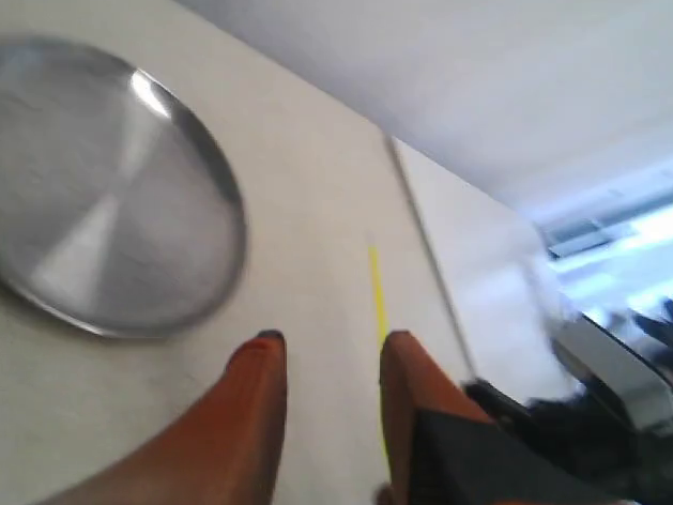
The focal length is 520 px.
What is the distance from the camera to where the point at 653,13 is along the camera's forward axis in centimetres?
98.7

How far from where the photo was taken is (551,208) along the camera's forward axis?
1847mm

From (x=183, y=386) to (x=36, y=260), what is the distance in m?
0.131

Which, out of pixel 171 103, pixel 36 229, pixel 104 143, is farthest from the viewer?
pixel 171 103

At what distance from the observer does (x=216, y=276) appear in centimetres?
44.2

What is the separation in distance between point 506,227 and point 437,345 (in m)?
0.885

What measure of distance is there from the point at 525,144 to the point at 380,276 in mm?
816

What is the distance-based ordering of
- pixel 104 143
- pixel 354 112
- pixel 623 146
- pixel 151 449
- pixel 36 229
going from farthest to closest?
1. pixel 623 146
2. pixel 354 112
3. pixel 104 143
4. pixel 36 229
5. pixel 151 449

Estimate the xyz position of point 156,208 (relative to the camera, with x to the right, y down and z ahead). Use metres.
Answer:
(-0.142, -0.035, 0.416)

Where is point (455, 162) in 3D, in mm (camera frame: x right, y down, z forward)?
(305, -233, 1347)

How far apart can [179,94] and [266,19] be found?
313mm

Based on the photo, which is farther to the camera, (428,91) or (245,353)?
(428,91)

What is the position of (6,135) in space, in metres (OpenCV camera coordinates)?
(-0.202, -0.072, 0.322)

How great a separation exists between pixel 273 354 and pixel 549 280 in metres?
1.901

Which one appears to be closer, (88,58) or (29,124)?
(29,124)

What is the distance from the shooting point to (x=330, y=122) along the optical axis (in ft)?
2.705

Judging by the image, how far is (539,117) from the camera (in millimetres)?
1246

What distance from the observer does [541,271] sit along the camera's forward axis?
5.904 ft

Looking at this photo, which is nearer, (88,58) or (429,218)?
(88,58)

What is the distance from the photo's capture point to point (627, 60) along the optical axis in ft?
3.665

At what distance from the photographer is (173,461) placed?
6.9 centimetres

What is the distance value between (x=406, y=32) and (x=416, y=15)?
37 mm

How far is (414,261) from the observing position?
874mm
